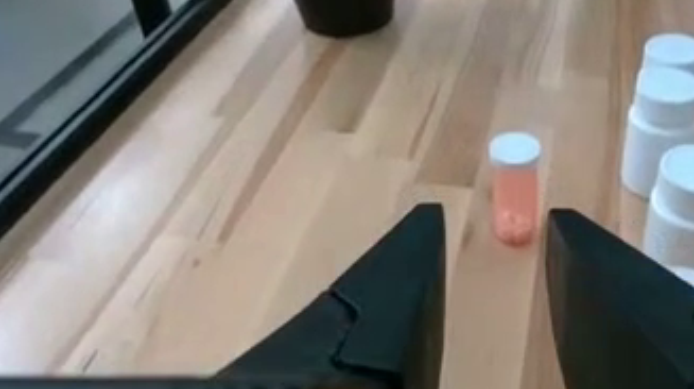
**How far ahead of your fingertips is the small pinkish-orange pill bottle, counting only the way the gripper faces? Report lengths in inches.**
9.1 in

**Horizontally speaking, is the small pinkish-orange pill bottle right of the tool tip? (yes/no)**
Yes

